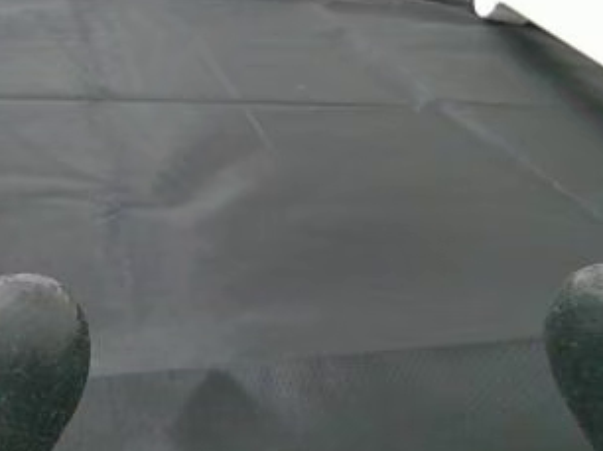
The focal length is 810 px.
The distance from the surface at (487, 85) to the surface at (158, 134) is 23.6 cm.
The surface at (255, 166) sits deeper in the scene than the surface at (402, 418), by 14.6 cm.
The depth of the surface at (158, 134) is 38.1 cm.
